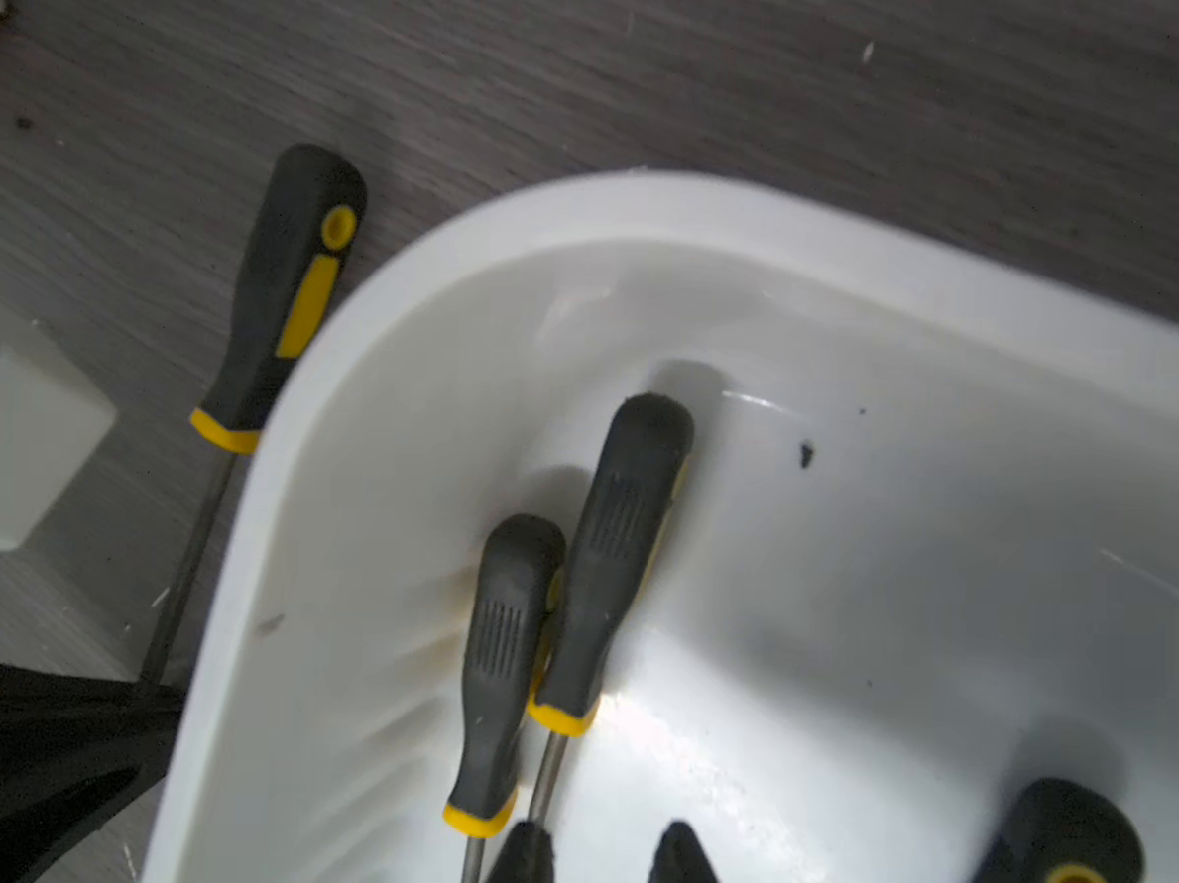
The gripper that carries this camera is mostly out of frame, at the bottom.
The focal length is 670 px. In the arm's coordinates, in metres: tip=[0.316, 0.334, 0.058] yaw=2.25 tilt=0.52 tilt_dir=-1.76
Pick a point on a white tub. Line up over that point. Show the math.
White tub: pixel (1115, 560)
Where the gripper would land: (688, 731)
Error right in the image ≈ 0.068 m
Error up in the image ≈ 0.038 m
Image right, in the arm's axes = (cos(yaw), sin(yaw)) = (cos(2.25), sin(2.25)) = (-0.628, 0.778)
Image up, in the arm's axes = (-sin(yaw), cos(yaw)) = (-0.778, -0.628)
Move = error right · image right + error up · image up = 0.068 · (-0.628, 0.778) + 0.038 · (-0.778, -0.628) = (-0.072, 0.029) m
New position = tip + move = (0.316, 0.334) + (-0.072, 0.029) = (0.244, 0.363) m
Length of the move = √((-0.072)² + 0.029²) = 0.078 m
Lined up to begin with (within 0.02 m)? 0.078 ≥ 0.02, so no
